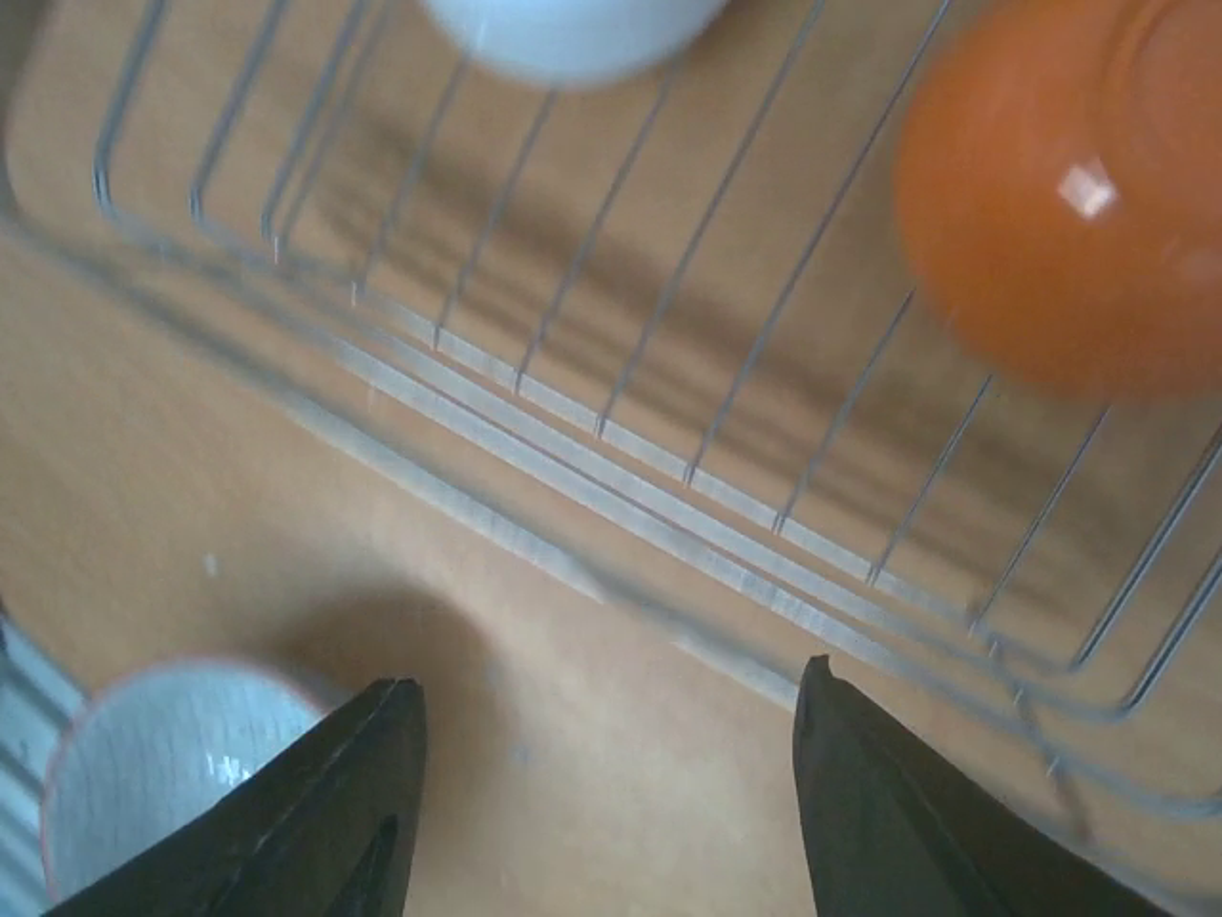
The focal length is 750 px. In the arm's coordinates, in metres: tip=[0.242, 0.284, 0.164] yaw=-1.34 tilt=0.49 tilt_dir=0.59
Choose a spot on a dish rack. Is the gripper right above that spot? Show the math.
Dish rack: pixel (778, 549)
Going straight down, the gripper lands at: (698, 557)
Gap right in the picture ≈ 0.025 m
Gap up in the picture ≈ 0.003 m
Picture right, in the arm's axes = (cos(yaw), sin(yaw)) = (cos(-1.34), sin(-1.34)) = (0.229, -0.973)
Picture up, in the arm's axes = (-sin(yaw), cos(yaw)) = (0.973, 0.229)
Move = gap right · picture right + gap up · picture up = 0.025 · (0.229, -0.973) + 0.003 · (0.973, 0.229) = (0.009, -0.024) m
Target = tip + move = (0.242, 0.284) + (0.009, -0.024) = (0.251, 0.260) m
Distance to move = √(0.009² + (-0.024)²) = 0.026 m
Lined up (within 0.02 m)? 0.026 ≥ 0.02, so no
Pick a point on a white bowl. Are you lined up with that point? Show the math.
White bowl: pixel (167, 740)
Going straight down, the gripper lands at: (698, 557)
Gap right in the picture ≈ -0.174 m
Gap up in the picture ≈ -0.063 m
Picture right, in the arm's axes = (cos(yaw), sin(yaw)) = (cos(-1.34), sin(-1.34)) = (0.229, -0.973)
Picture up, in the arm's axes = (-sin(yaw), cos(yaw)) = (0.973, 0.229)
Move = gap right · picture right + gap up · picture up = -0.174 · (0.229, -0.973) + (-0.063) · (0.973, 0.229) = (-0.101, 0.155) m
Target = tip + move = (0.242, 0.284) + (-0.101, 0.155) = (0.141, 0.439) m
Distance to move = √((-0.101)² + 0.155²) = 0.185 m
Lined up (within 0.02 m)? 0.185 ≥ 0.02, so no
